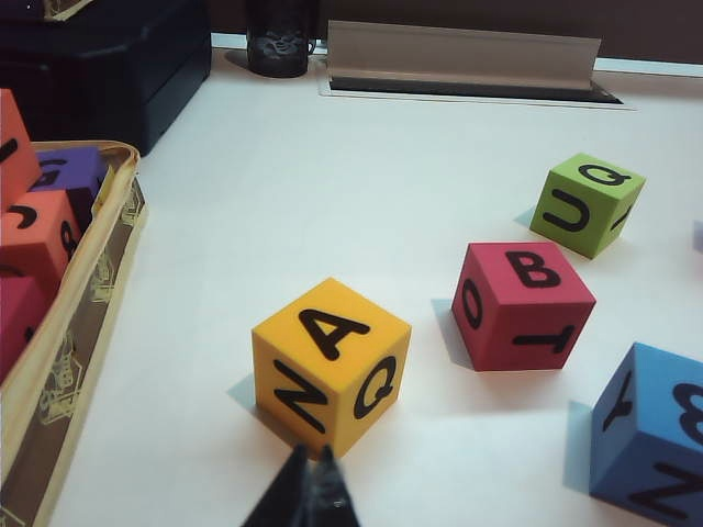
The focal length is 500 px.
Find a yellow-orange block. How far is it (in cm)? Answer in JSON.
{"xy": [331, 363], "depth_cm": 19.8}
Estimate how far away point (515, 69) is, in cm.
68.3
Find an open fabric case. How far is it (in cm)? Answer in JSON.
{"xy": [66, 318], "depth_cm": 20.9}
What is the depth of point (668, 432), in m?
0.187
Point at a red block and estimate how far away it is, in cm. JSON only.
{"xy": [522, 304], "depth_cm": 23.9}
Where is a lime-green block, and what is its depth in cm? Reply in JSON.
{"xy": [584, 202], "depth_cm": 34.7}
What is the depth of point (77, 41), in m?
0.368
